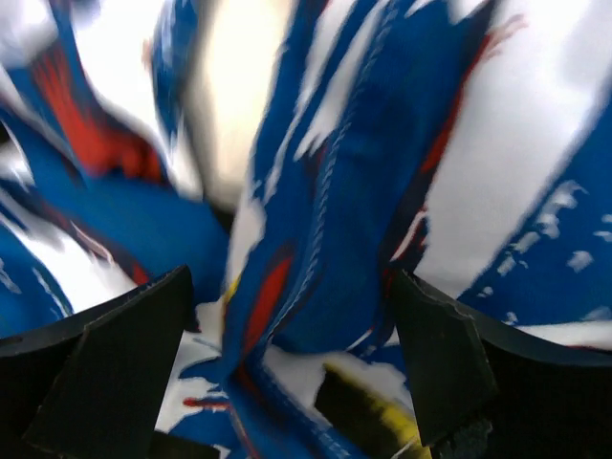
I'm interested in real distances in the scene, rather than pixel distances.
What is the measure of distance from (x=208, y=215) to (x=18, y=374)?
0.307 ft

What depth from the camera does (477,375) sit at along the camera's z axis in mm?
76

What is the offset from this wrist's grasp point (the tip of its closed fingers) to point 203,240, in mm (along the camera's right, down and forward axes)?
(-36, -14, 2)

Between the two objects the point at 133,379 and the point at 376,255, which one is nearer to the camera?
the point at 133,379

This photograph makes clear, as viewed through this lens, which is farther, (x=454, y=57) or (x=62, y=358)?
(x=454, y=57)

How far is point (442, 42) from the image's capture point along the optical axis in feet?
0.399

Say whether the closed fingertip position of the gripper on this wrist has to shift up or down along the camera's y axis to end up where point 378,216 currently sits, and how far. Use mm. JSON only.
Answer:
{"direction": "up", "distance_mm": 23}

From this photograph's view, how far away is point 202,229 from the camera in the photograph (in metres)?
0.150

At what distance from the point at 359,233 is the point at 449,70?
0.206 feet

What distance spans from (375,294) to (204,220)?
0.074m

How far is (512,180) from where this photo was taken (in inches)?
5.05

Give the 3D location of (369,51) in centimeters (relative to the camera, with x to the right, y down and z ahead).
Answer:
(2.0, -6.0, 12.3)

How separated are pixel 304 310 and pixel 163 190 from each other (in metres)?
0.073

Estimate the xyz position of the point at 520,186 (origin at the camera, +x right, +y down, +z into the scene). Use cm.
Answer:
(7.3, -1.6, 12.8)

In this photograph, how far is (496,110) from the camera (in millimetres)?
123

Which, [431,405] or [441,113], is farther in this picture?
[441,113]

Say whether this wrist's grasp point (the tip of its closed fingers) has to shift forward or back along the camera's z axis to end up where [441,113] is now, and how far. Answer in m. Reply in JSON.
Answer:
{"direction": "back", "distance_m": 0.022}

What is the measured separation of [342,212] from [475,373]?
7.4 cm

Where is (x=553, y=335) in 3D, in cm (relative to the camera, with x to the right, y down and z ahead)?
(8.9, 3.7, 13.6)

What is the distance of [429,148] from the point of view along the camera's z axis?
0.131 meters

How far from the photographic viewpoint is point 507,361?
0.066 metres

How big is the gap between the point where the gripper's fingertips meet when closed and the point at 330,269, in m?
0.016

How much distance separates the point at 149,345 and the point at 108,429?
0.026m

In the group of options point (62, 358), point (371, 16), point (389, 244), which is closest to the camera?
point (62, 358)

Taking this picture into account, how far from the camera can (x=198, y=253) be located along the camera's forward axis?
0.153 metres

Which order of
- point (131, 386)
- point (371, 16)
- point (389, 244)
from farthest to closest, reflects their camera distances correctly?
point (389, 244) > point (371, 16) > point (131, 386)

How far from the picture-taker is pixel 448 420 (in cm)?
9.3
